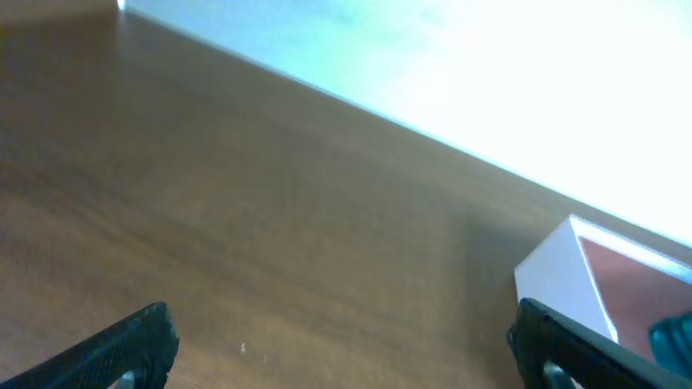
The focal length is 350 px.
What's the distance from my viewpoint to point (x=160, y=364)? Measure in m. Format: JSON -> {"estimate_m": 0.088}
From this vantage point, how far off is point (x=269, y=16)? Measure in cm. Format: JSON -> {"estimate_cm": 56.3}
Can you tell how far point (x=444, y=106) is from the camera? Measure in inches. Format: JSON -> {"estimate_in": 22.4}
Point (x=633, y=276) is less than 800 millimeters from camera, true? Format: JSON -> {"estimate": true}
